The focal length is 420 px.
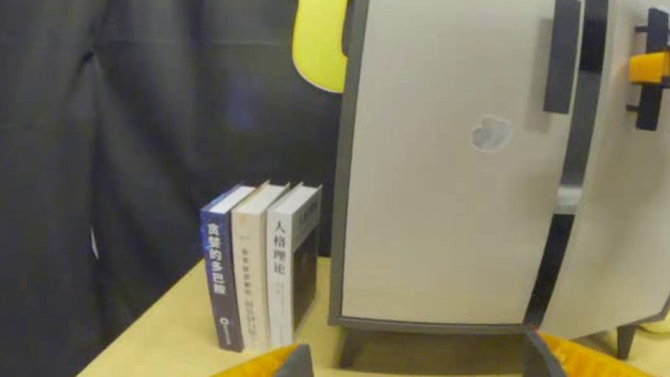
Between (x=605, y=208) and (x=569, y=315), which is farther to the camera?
(x=569, y=315)

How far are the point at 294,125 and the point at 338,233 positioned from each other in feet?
1.472

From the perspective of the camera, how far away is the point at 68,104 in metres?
0.775

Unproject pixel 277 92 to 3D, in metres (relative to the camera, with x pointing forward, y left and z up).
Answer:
(0.854, 0.129, 0.230)

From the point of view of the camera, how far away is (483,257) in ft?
1.524

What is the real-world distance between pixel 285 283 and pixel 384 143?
28.8 centimetres

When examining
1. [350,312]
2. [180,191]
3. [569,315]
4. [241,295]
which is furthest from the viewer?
[180,191]

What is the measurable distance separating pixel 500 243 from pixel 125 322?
1.032 meters

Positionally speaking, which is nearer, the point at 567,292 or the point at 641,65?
the point at 641,65

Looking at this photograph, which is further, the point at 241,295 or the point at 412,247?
the point at 241,295

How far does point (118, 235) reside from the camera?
95.3 cm

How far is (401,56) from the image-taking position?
406mm

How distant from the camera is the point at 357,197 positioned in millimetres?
464

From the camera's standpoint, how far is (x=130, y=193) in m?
0.925

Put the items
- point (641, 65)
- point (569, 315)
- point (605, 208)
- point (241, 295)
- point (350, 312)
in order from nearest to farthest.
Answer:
point (641, 65) < point (605, 208) < point (569, 315) < point (350, 312) < point (241, 295)

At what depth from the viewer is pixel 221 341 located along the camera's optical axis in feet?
1.957

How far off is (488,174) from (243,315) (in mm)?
426

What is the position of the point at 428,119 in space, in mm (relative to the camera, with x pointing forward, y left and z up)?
(422, -99, 84)

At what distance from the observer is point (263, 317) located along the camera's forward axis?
595mm

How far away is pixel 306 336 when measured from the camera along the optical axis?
0.644 m

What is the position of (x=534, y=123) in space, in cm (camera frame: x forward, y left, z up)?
(40.6, -21.8, 8.0)

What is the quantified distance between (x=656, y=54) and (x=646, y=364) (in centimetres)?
67.2

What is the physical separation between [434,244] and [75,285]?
2.877 feet
